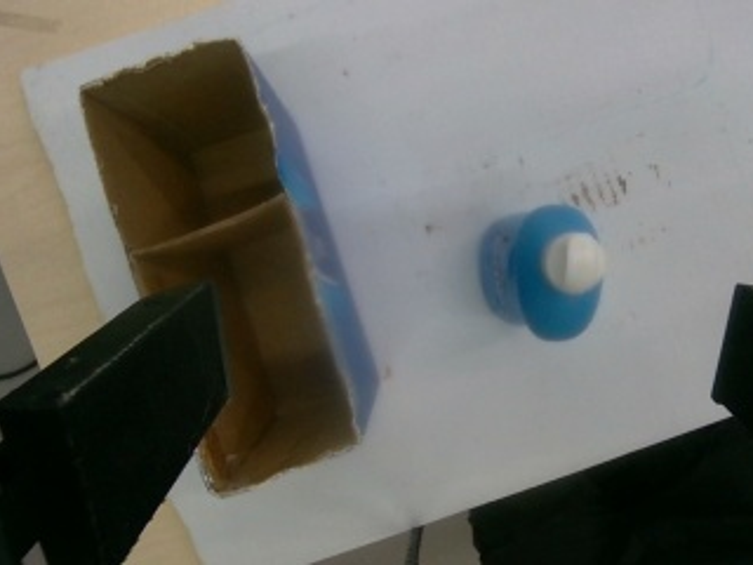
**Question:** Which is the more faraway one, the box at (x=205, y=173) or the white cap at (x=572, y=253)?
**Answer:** the box

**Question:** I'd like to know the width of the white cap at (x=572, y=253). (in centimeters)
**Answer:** 3.0 centimeters

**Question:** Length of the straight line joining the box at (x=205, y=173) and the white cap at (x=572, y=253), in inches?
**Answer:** 13.2 inches

